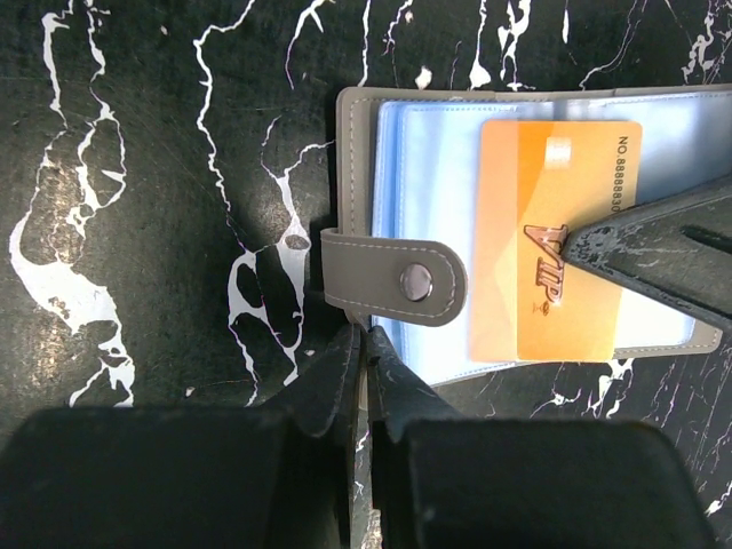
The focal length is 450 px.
Operator: Q: distance between the orange credit card at (526, 228) and pixel (374, 78), in centimetres? Answer in JSON.
Robot: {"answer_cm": 7.1}
Operator: What depth would a depth sensor at the camera report for the orange credit card at (526, 228), in centimetres? Answer in JSON.
Robot: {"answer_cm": 15.3}
Operator: What distance is pixel (312, 184) from the camera at, in centimetres? Answer in JSON.
Robot: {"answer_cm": 13.7}
Operator: Determine whether pixel (53, 73) is located at a distance greater than 25 centimetres from the camera. Answer in JSON.
Robot: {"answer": false}
Operator: State how much farther from the camera pixel (291, 343) is than pixel (647, 493). Use centimetres. Answer in JSON.
Robot: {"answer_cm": 11.6}
Operator: How far back from the lens is the short strap at (389, 280), in centimetres? Answer in JSON.
Robot: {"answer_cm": 11.7}
Operator: Is it more than 31 centimetres from the camera to pixel (209, 286)? Answer in JSON.
Robot: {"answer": false}
